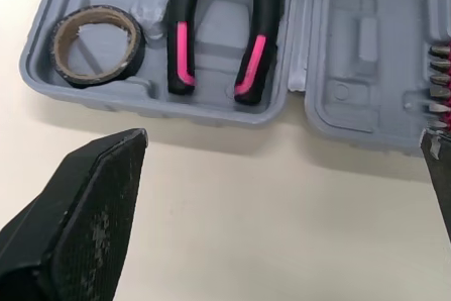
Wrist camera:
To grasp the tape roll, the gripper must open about 1.7 inches.
